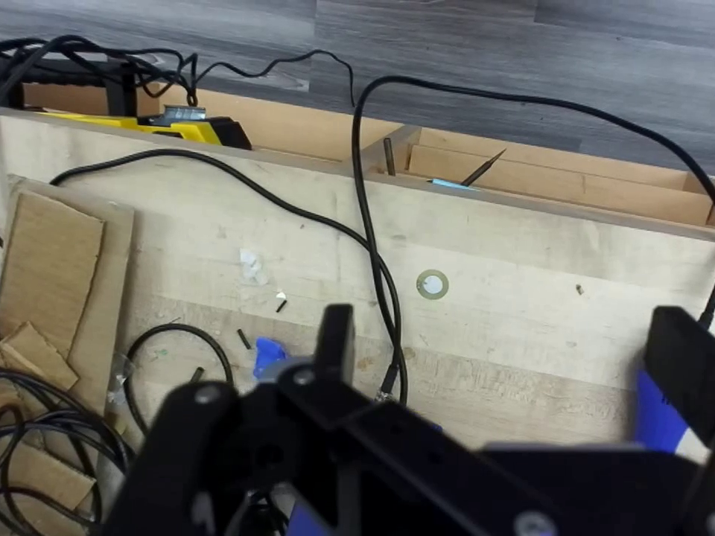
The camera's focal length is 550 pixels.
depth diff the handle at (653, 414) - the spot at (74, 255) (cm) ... -8.5
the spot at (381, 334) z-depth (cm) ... 47.5
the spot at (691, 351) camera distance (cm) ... 13.0
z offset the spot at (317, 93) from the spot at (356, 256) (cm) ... 88.4
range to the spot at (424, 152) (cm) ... 105.8
